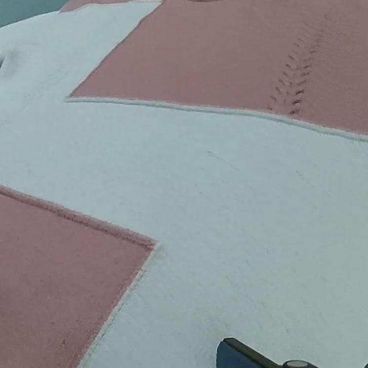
I want to know how far the spot at pixel column 171, row 326 is from the camera. (in mm) A rough figure will do. Answer: About 153 mm.
Could you figure out which of the spot at pixel column 17, row 94 and the spot at pixel column 17, row 181 is farther away? Answer: The spot at pixel column 17, row 94.
Can you see whether the spot at pixel column 297, row 333 or the spot at pixel column 345, row 158 is farther from the camera? Answer: The spot at pixel column 345, row 158.
how much further is the spot at pixel column 319, row 142 than the spot at pixel column 318, row 258 from the cam
(in mm) A rough figure will do. Answer: About 45 mm.
Measure the straight-line distance from the spot at pixel column 345, row 158 to the spot at pixel column 297, row 333. (in mm) A rough figure will do. Answer: About 101 mm.
